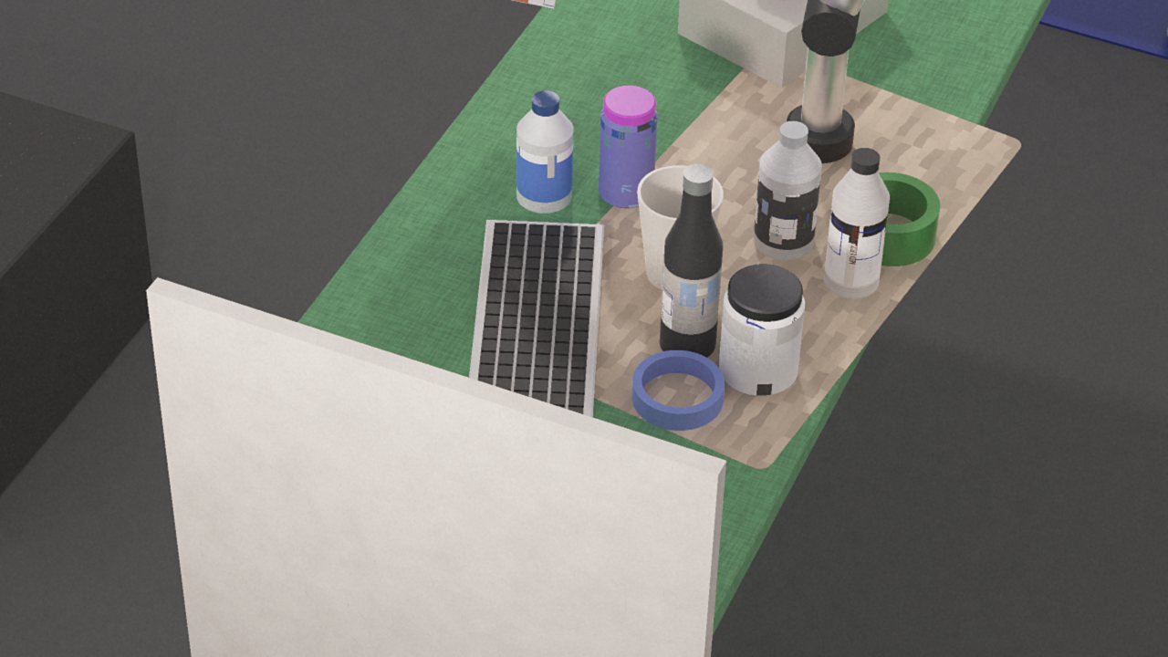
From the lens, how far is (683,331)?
2.75m

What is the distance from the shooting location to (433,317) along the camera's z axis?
2828 mm

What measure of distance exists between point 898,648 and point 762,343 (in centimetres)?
101.5

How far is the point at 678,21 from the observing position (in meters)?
3.20

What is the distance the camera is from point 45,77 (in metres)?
4.47

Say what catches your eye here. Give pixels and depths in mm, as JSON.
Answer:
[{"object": "jar", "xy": [626, 144], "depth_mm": 2897}, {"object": "bottle", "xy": [857, 228], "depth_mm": 2796}]

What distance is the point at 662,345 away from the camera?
2793 mm

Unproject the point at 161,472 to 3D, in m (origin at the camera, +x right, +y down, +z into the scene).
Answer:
(-0.605, 0.206, 3.799)

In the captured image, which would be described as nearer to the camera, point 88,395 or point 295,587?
point 295,587

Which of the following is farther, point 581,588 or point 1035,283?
point 1035,283

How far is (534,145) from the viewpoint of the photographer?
114.01 inches

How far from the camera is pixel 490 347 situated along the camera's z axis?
2770 mm

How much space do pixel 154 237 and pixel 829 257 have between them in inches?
64.11

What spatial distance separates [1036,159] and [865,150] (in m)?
1.65

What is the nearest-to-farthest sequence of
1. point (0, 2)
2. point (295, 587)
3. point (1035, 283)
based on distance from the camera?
point (295, 587) → point (1035, 283) → point (0, 2)

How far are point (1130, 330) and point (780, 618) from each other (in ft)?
2.69

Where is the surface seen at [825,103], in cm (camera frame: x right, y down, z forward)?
(27.2, -25.3, 298.9)

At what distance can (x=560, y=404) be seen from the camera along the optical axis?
8.887ft
